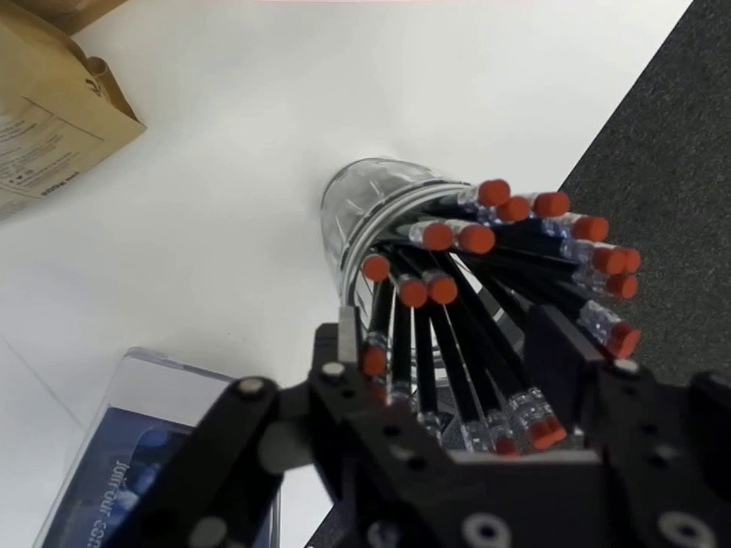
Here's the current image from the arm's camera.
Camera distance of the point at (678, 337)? The point at (678, 337) sits about 1374 mm away.
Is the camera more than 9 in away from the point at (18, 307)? Yes.
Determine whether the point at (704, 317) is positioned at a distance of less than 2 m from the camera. Yes.
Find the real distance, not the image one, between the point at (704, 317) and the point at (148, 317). Straight line: 1447 mm.
